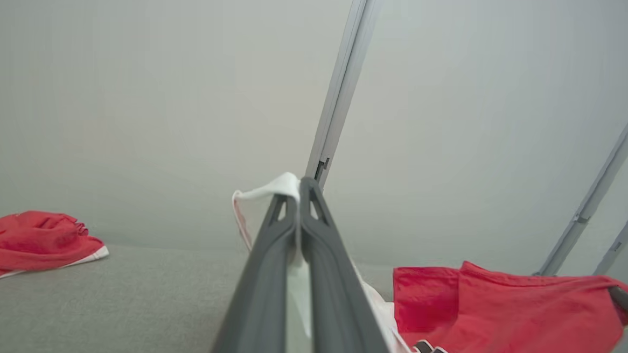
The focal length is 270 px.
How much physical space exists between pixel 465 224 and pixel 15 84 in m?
1.32

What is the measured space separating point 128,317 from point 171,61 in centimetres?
52.4

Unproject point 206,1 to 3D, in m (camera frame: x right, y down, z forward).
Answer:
(-0.239, -0.388, 0.552)

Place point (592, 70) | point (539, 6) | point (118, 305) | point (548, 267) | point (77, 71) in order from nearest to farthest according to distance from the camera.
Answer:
1. point (118, 305)
2. point (77, 71)
3. point (539, 6)
4. point (592, 70)
5. point (548, 267)

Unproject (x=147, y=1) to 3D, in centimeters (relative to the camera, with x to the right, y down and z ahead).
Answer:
(-35.9, -37.9, 52.8)

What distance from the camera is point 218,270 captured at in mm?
437

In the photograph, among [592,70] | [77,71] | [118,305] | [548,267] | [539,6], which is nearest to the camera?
[118,305]

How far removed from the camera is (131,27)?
1.764 ft

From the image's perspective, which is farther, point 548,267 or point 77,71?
point 548,267

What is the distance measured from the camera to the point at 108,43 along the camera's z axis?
0.54 meters

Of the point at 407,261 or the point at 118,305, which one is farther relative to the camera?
the point at 407,261

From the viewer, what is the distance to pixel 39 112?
1.809 ft

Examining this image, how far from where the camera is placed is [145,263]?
1.350ft

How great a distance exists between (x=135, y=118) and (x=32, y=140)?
0.821ft

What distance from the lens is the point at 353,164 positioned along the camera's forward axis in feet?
2.54

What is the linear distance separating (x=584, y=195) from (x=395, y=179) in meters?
0.80

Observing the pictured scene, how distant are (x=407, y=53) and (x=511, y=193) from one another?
627 mm

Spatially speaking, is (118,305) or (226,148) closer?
(118,305)

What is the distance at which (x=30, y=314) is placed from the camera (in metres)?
0.28

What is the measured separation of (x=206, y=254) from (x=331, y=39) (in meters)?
0.56

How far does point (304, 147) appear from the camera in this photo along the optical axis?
28.29 inches

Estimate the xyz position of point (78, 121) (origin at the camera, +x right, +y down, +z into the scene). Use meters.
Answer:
(-0.555, -0.129, 0.578)

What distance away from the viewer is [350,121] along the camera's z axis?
0.73 meters
